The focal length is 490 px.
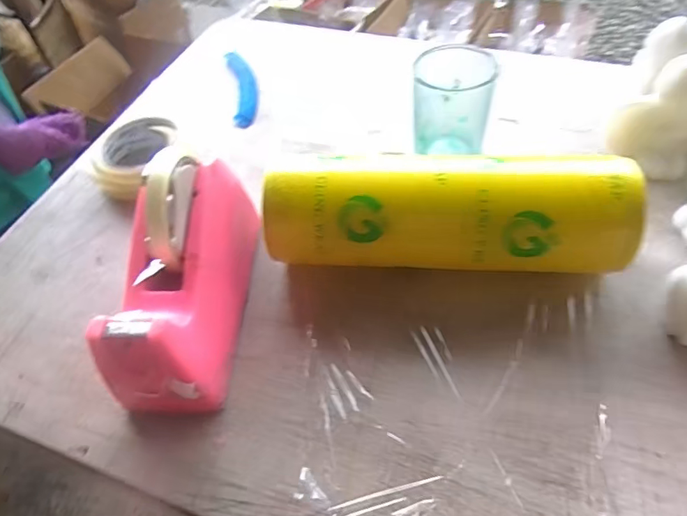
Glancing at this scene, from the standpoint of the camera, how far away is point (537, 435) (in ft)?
1.052

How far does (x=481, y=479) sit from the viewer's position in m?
0.309

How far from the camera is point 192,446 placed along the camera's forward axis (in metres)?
0.339

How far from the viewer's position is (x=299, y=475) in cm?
31.8

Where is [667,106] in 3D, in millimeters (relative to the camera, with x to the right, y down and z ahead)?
(273, -127, 410)

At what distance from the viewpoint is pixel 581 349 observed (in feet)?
1.146

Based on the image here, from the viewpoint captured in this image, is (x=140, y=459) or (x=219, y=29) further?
(x=219, y=29)

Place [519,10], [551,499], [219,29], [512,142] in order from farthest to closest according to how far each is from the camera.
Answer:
[519,10] > [219,29] > [512,142] > [551,499]

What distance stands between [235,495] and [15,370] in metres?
0.210

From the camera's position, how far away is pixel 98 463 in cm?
34.0

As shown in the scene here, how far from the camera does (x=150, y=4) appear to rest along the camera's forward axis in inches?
66.17

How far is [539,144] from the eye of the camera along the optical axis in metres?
0.513

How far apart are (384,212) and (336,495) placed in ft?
0.633

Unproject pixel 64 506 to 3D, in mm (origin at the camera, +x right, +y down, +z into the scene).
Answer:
(-582, 518, 1016)

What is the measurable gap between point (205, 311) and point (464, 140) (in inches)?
11.56

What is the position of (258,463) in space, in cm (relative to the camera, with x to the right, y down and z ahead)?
(-5.7, 13.9, 32.8)

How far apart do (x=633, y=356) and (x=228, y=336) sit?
29.4cm

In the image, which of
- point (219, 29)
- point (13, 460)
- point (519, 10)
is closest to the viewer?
point (219, 29)

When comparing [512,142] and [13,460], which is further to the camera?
[13,460]

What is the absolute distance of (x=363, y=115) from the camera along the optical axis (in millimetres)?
557

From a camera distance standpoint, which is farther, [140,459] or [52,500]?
[52,500]

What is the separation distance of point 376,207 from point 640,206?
0.177 metres

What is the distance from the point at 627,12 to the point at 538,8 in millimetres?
710
